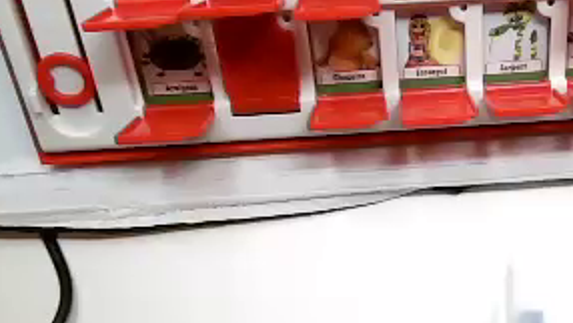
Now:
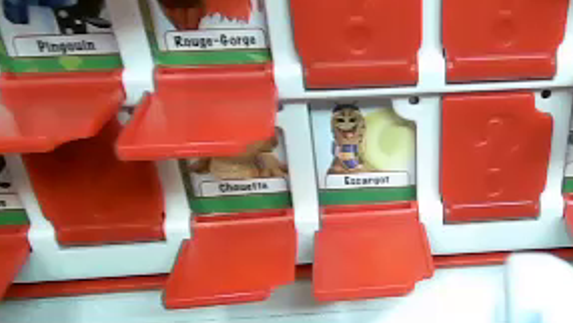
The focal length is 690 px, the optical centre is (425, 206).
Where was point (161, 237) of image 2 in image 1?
[297, 109]
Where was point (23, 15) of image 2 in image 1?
out of view
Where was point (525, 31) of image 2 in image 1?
out of view
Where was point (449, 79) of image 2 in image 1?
out of view
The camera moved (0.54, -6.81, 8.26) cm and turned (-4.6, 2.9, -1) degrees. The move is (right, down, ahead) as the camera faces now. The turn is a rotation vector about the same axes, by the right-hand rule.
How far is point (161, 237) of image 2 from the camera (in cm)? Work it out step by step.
Same point in image 1: (297, 109)
Lens distortion: small
Without the rotation = (297, 109) rotated by (4.6, -2.9, 1) degrees = (261, 48)
Disparity in y = 48 - 237 = -189 px
Pixels from centre = 48 - 206 = -158 px
Depth = (focal length * move down - pixels from centre * move ahead) / disparity = (690 * (-6.81) - (-158) * 8.26) / (-189) = (-4698.9 - (-1305.08)) / (-189) = -3393.82 / (-189) = 18.0 cm
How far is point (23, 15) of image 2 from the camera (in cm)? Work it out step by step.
Same point in image 1: out of view, so can't triangulate
Estimated depth: about 14.8 cm
